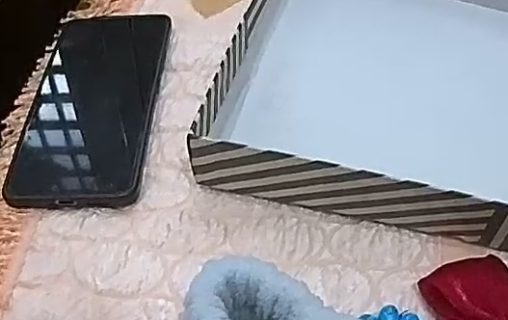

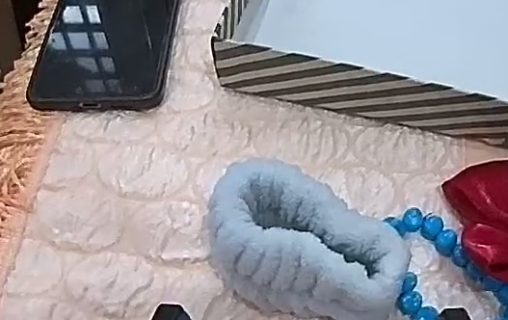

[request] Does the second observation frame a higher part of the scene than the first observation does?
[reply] no
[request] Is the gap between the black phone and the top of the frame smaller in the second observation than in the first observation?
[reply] yes
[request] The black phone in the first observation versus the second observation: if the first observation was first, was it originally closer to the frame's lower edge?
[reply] yes
